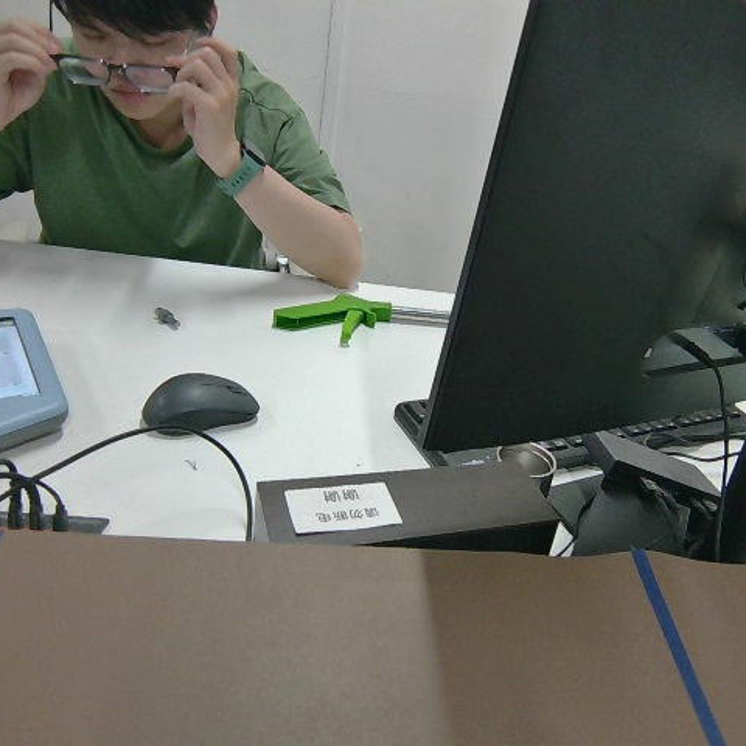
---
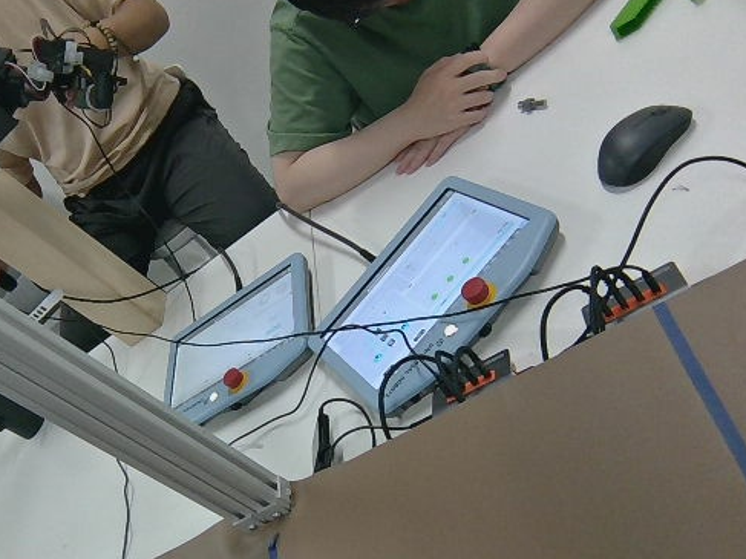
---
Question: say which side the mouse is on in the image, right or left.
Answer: right

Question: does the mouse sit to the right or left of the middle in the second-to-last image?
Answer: left

